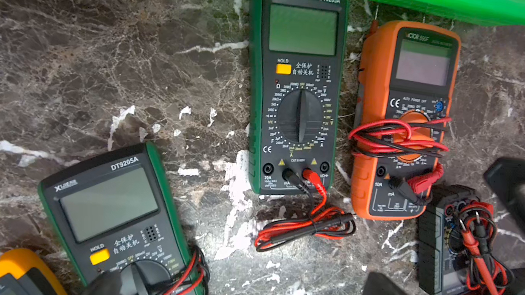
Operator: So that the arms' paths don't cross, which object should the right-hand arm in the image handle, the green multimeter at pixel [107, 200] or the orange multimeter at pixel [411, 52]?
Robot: the orange multimeter
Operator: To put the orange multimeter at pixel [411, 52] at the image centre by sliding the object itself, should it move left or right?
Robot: left
